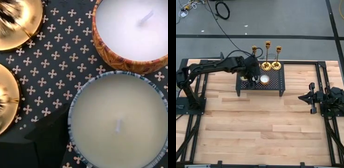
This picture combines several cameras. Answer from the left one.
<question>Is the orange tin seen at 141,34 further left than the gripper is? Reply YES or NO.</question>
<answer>NO.</answer>
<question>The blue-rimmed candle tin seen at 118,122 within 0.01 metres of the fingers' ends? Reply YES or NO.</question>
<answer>NO.</answer>
